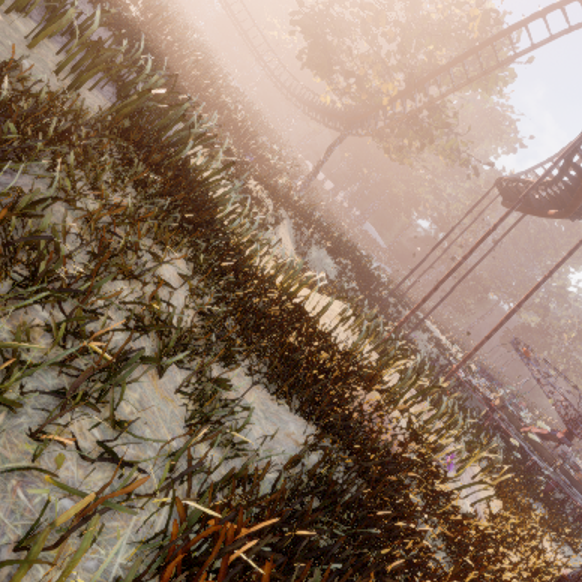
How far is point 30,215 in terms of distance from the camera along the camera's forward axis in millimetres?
3337

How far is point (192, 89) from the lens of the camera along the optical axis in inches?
856

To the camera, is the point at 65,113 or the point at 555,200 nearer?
the point at 65,113

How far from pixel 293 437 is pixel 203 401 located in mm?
1955

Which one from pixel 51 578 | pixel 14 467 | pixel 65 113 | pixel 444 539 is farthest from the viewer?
pixel 444 539

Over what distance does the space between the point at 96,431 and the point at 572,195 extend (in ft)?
59.1

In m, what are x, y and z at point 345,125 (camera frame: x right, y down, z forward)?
(4.15, -12.52, 34.35)

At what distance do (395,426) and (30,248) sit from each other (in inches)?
268

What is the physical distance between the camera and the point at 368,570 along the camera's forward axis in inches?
165

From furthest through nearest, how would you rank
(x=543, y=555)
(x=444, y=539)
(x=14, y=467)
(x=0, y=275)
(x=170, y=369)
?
1. (x=543, y=555)
2. (x=444, y=539)
3. (x=170, y=369)
4. (x=0, y=275)
5. (x=14, y=467)

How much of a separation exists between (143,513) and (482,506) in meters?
12.2

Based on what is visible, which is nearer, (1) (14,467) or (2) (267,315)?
(1) (14,467)

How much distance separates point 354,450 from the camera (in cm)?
698

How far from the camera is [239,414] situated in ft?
17.3

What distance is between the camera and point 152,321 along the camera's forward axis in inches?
163

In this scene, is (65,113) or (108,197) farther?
(65,113)

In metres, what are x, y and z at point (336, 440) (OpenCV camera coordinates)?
(0.58, 1.75, 6.09)

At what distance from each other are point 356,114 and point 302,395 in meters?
31.3

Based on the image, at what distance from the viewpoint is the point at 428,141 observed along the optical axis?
111 ft

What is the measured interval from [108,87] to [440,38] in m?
28.2

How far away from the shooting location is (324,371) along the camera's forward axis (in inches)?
324

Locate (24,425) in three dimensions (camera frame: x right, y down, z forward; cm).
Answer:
(-119, 58, 232)

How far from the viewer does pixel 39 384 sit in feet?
8.44
